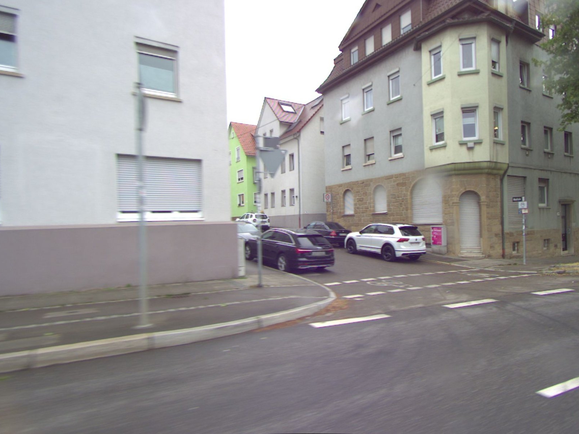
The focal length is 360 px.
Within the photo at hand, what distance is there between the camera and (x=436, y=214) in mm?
18438

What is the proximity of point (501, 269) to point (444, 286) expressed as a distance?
5.22 meters

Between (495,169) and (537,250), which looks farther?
(537,250)

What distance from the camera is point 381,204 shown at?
22047 mm

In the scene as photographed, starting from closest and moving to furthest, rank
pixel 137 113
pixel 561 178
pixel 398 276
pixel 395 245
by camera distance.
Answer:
pixel 137 113, pixel 398 276, pixel 395 245, pixel 561 178

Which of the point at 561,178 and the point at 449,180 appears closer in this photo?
the point at 449,180

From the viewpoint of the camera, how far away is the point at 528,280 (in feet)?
32.0

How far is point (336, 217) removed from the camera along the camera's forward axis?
25967 mm

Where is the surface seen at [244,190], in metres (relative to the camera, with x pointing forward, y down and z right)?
(41.39, -2.88, -5.11)

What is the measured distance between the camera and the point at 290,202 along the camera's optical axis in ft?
105

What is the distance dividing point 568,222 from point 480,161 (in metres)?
10.2

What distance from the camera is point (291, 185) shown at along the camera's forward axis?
103 ft

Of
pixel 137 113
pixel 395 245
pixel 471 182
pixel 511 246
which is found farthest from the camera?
pixel 511 246

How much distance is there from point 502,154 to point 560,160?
7.28m

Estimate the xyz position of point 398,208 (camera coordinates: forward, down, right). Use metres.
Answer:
(20.55, -0.51, 6.40)

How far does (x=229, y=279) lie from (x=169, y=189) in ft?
9.50

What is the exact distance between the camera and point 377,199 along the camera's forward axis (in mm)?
22393

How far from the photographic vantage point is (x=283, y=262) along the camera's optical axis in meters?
12.8

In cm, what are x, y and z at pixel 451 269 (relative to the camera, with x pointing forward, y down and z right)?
(1282, 186, 602)

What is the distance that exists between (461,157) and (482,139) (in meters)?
1.26

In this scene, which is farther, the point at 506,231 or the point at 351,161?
the point at 351,161

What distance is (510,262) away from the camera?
14.6m

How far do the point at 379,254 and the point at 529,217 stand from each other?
9.46 meters
